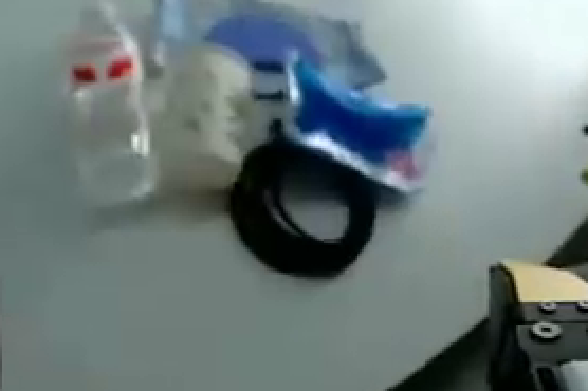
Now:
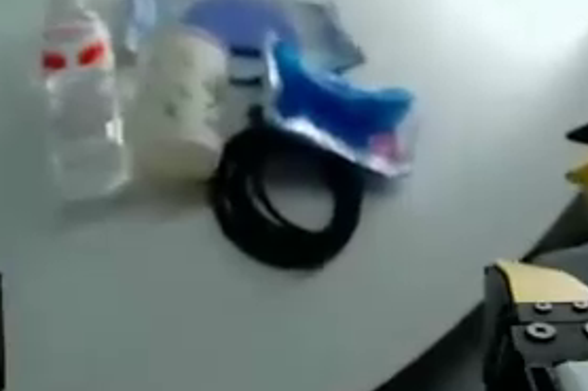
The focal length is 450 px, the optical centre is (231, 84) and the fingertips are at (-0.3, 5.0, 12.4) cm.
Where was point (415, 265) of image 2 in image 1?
[426, 276]
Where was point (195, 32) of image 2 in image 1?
[219, 50]
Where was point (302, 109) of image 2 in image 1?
[321, 125]
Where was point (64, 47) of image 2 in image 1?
[93, 61]
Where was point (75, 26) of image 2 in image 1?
[103, 41]
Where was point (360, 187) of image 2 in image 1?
[375, 201]
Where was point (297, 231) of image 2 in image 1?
[312, 241]
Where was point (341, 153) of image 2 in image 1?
[357, 167]
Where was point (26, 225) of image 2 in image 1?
[50, 230]
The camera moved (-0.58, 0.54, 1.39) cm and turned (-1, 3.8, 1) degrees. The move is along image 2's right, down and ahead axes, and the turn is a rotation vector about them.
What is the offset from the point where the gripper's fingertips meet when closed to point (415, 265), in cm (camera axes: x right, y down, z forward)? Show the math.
Match in image 1: (426, 276)
Lens distortion: too large to triangulate
Depth ~ 28.3 cm
Right of the camera ~ 13.1 cm
Down from the camera ~ 12.9 cm
From the fingertips = (right, down, depth) - fingertips = (13.1, 12.9, 28.3) - (-0.3, 5.0, 12.4) = (13.4, 7.9, 15.9) cm
Between the fingers? no
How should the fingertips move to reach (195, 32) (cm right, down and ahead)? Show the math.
Match in image 1: (219, 50)
Lens distortion: small
With the camera's turn undone = (219, 50) rotated by (1, -3.8, -1) degrees = (188, 42)
Parallax in y = 42 - 32 = 10 px
Pixels from centre = 42 - 84 = -42 px
Depth = (focal length * move down - pixels from centre * move ahead) / parallax = (450 * 0.54 - (-42) * 1.39) / 10 = (243 - (-58.38)) / 10 = 301.38 / 10 = 30.1 cm
Right of the camera = (x - centre x) * depth / focal length = (195 - 231) * 30.1 / 450 = -2.4 cm
Down from the camera = (y - centre y) * depth / focal length = (32 - 84) * 30.1 / 450 = -3.5 cm
From the fingertips = (right, down, depth) - fingertips = (-2.4, -3.5, 30.1) - (-0.3, 5.0, 12.4) = (-2.1, -8.5, 17.7) cm
Between the fingers? no
